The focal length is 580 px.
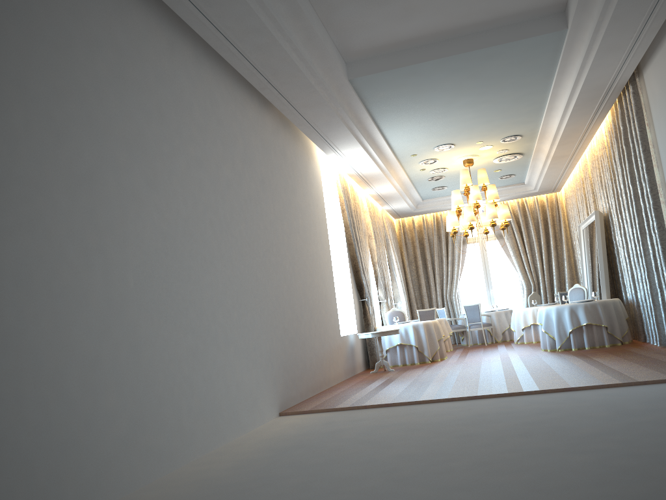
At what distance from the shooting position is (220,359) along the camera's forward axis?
5739mm

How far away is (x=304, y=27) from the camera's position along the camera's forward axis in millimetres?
6414

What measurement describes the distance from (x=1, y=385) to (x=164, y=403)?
164 centimetres

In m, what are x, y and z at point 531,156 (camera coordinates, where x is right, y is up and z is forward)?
(4.64, 2.19, 13.53)

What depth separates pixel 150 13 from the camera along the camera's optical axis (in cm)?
544

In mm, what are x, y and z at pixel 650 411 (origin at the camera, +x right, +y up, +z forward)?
(2573, -1312, 4681)

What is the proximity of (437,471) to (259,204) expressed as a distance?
4.58m

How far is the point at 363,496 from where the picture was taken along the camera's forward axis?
3349 millimetres

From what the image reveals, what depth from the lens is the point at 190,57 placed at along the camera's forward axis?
6.13m

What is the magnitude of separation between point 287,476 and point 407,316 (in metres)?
11.6

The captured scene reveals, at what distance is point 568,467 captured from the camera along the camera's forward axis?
341 centimetres

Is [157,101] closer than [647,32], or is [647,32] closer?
[157,101]

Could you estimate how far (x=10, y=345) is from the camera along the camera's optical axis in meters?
3.28

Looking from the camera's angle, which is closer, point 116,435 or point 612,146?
point 116,435

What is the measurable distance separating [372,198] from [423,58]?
24.8 feet

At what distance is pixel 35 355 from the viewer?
345 centimetres

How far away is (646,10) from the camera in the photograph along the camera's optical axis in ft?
21.5

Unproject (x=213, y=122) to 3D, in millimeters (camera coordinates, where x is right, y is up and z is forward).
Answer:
(-1340, 1428, 6443)

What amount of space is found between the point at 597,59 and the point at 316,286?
5.22 metres

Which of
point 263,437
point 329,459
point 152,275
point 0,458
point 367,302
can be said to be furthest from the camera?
point 367,302

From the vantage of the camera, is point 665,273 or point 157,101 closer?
point 157,101

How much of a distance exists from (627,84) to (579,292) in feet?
15.3

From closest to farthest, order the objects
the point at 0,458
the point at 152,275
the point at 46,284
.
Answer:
the point at 0,458 → the point at 46,284 → the point at 152,275
